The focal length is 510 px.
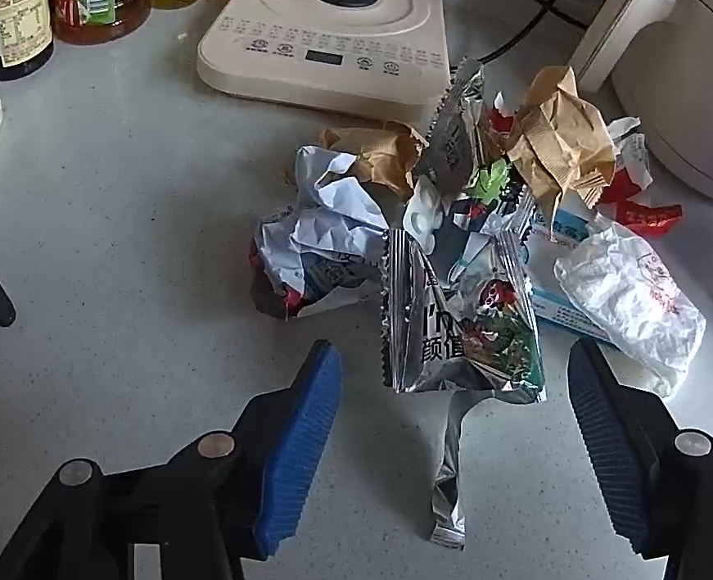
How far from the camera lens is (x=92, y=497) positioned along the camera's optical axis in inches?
2.80

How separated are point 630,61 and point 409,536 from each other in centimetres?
40.3

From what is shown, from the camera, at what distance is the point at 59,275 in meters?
0.217

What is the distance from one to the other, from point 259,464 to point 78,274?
0.604 feet

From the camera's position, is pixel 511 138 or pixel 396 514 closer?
pixel 396 514

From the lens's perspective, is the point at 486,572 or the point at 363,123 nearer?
the point at 486,572

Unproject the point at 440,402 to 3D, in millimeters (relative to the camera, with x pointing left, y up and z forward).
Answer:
(-36, -50, 216)

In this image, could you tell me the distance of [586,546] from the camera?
0.603ft

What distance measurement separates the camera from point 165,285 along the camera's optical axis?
0.226 metres

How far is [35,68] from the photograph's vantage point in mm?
289

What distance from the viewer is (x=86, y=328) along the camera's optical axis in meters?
0.206

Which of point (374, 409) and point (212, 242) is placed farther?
point (212, 242)

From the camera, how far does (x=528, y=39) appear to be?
0.426 metres

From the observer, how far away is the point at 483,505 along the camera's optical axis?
7.56 inches

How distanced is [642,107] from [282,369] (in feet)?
1.122

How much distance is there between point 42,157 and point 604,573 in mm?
360

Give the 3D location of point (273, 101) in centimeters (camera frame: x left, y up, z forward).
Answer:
(5.7, 11.9, 30.8)

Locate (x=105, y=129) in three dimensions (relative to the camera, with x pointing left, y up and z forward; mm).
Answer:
(159, 90, 272)

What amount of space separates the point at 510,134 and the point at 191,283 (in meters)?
0.162

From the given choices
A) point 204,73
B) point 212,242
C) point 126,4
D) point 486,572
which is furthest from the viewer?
point 126,4

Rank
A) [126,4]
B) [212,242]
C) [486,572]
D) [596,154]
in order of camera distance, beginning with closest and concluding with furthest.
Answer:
[486,572], [596,154], [212,242], [126,4]

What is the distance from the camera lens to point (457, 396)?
0.693 ft

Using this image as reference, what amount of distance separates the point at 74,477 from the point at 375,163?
18.7cm
